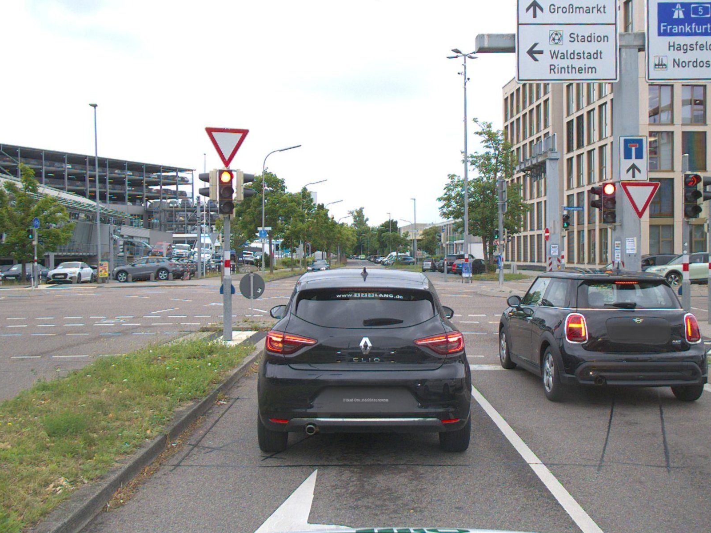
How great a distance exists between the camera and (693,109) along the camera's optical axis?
185 ft

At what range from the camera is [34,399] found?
23.4ft

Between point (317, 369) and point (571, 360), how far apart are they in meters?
3.51

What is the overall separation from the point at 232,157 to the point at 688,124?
51.9m

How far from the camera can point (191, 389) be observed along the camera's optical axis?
292 inches

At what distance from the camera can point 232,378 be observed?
28.1 ft

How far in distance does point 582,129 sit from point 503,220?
19.0m

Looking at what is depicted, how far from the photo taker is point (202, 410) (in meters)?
7.05

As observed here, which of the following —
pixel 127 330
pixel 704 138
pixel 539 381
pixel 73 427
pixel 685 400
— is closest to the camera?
pixel 73 427

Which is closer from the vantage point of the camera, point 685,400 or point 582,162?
point 685,400

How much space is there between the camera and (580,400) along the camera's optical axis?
787 cm

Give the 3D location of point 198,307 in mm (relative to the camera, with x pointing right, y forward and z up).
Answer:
(-4971, 22951, -1247)

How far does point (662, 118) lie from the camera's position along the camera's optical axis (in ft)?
186

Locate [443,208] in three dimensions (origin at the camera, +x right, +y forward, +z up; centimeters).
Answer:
(731, 5967, 456)

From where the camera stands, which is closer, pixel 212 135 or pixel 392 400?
pixel 392 400

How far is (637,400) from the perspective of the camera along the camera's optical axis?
790cm

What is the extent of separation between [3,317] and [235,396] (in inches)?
588

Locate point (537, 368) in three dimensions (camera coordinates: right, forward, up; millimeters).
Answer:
(2235, 8740, -1194)

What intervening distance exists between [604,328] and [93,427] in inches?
202

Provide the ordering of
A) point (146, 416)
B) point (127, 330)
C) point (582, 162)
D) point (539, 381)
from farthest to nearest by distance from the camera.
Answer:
point (582, 162)
point (127, 330)
point (539, 381)
point (146, 416)

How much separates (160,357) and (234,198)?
2273 inches

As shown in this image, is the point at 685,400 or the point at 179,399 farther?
the point at 685,400

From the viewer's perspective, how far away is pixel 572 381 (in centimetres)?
758
